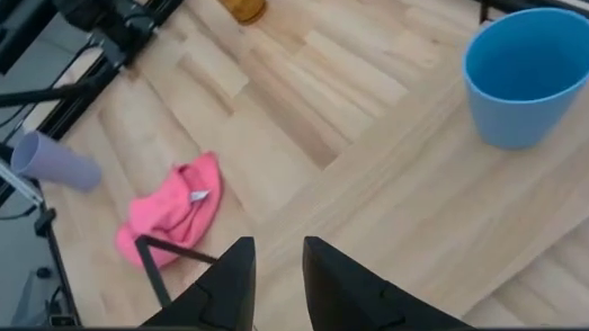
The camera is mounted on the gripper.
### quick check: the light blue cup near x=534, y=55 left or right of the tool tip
right

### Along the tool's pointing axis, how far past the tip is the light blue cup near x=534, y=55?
approximately 214 millimeters

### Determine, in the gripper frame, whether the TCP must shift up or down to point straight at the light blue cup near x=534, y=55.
up

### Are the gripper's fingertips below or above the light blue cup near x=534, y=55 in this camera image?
below

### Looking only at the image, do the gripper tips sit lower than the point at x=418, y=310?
no

